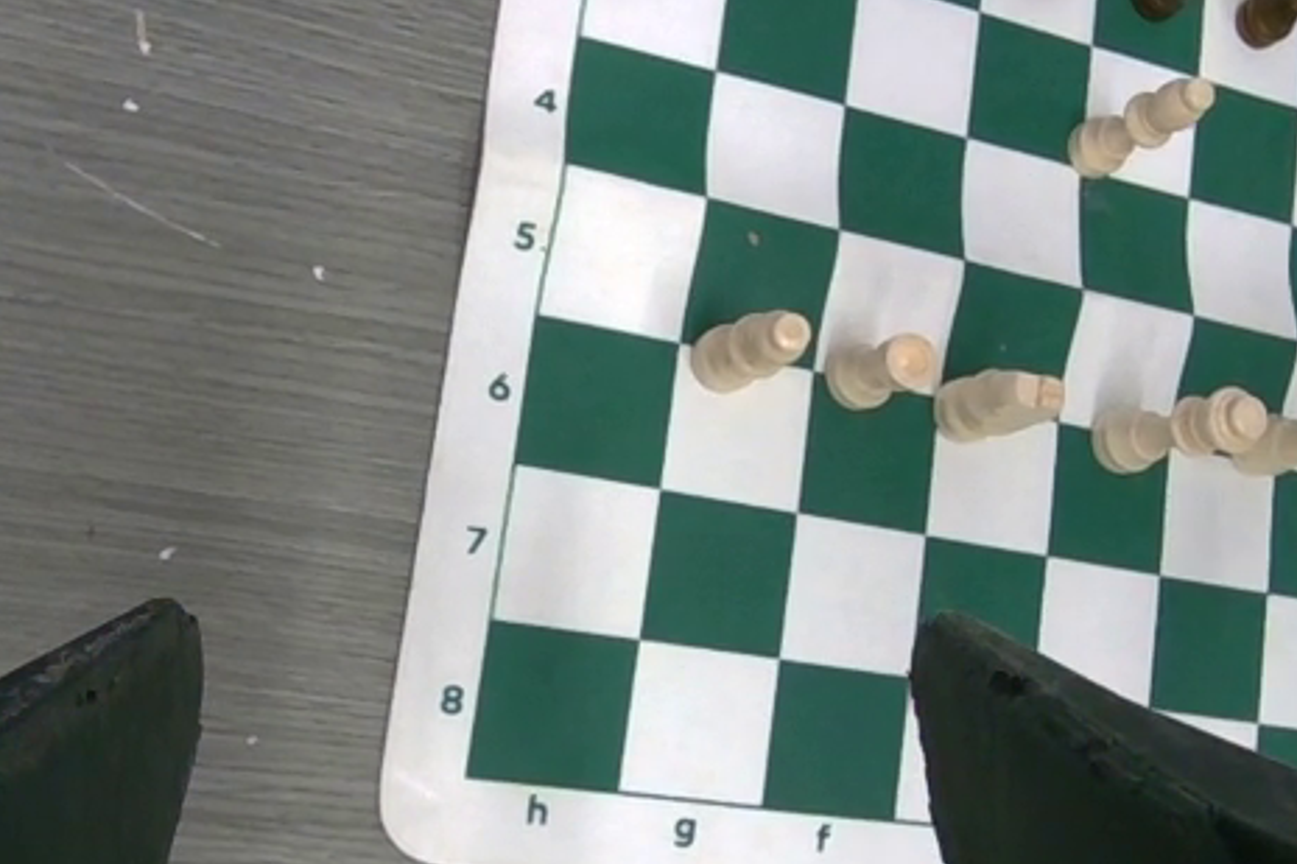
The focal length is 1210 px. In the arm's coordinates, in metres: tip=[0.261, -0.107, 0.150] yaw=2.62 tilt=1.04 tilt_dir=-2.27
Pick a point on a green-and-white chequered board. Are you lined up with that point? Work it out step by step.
Green-and-white chequered board: at (792, 96)
Where the gripper would land if lowered vertically: (394, 649)
Offset right in the picture: about 0.099 m
Offset up in the picture: about 0.143 m
Picture right, in the arm's axes = (cos(yaw), sin(yaw)) = (cos(2.62), sin(2.62)) = (-0.867, 0.498)
Picture up, in the arm's axes = (-sin(yaw), cos(yaw)) = (-0.498, -0.867)
Move = offset right * picture right + offset up * picture up = 0.099 * (-0.867, 0.498) + 0.143 * (-0.498, -0.867) = (-0.157, -0.075) m
Target = tip + move = (0.261, -0.107) + (-0.157, -0.075) = (0.104, -0.182) m
Length of the move = sqrt((-0.157)^2 + (-0.075)^2) = 0.174 m
Lined up (within 0.02 m)? 0.174 >= 0.02, so no
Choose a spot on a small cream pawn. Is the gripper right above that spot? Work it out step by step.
Small cream pawn: at (750, 348)
Where the gripper would land if lowered vertically: (394, 649)
Offset right in the picture: about 0.074 m
Offset up in the picture: about 0.068 m
Picture right, in the arm's axes = (cos(yaw), sin(yaw)) = (cos(2.62), sin(2.62)) = (-0.867, 0.498)
Picture up, in the arm's axes = (-sin(yaw), cos(yaw)) = (-0.498, -0.867)
Move = offset right * picture right + offset up * picture up = 0.074 * (-0.867, 0.498) + 0.068 * (-0.498, -0.867) = (-0.098, -0.022) m
Target = tip + move = (0.261, -0.107) + (-0.098, -0.022) = (0.163, -0.129) m
Length of the move = sqrt((-0.098)^2 + (-0.022)^2) = 0.100 m
Lined up (within 0.02 m)? 0.100 >= 0.02, so no
